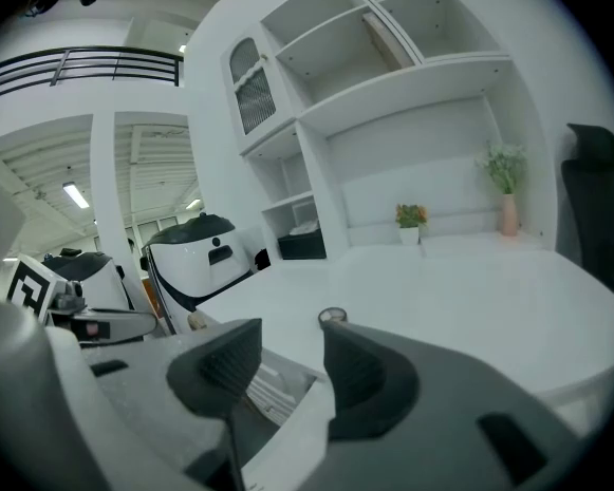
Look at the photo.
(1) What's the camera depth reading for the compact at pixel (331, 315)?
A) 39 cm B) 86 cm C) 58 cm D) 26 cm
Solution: D) 26 cm
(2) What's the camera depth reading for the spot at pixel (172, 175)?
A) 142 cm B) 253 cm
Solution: B) 253 cm
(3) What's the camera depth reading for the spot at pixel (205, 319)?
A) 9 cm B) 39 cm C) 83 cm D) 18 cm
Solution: B) 39 cm
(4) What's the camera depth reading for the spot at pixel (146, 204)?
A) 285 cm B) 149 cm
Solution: A) 285 cm
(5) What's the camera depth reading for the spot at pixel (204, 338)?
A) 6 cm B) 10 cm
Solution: A) 6 cm
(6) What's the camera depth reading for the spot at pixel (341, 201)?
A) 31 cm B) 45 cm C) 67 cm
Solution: C) 67 cm
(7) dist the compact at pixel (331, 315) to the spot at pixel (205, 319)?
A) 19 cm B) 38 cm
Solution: B) 38 cm
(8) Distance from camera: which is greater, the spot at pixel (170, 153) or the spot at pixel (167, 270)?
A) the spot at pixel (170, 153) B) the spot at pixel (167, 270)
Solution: A) the spot at pixel (170, 153)
